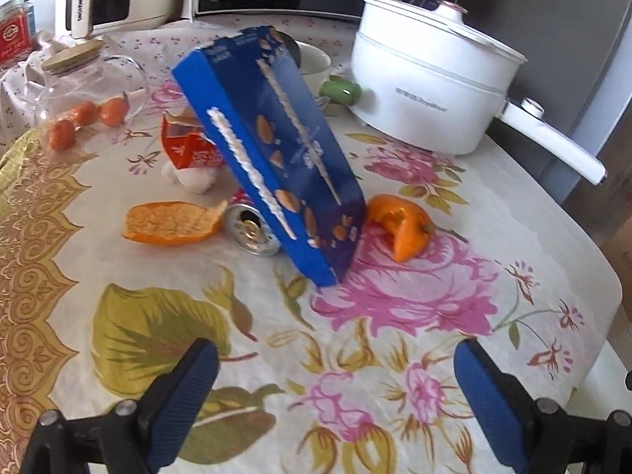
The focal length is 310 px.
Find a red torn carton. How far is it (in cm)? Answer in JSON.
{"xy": [186, 143], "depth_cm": 19.6}
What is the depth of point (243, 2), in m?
0.31
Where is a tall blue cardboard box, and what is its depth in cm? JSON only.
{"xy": [273, 154], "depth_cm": 15.8}
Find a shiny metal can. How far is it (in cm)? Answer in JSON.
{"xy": [250, 230], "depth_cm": 21.4}
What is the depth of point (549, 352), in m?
0.22
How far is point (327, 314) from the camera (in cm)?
21.1
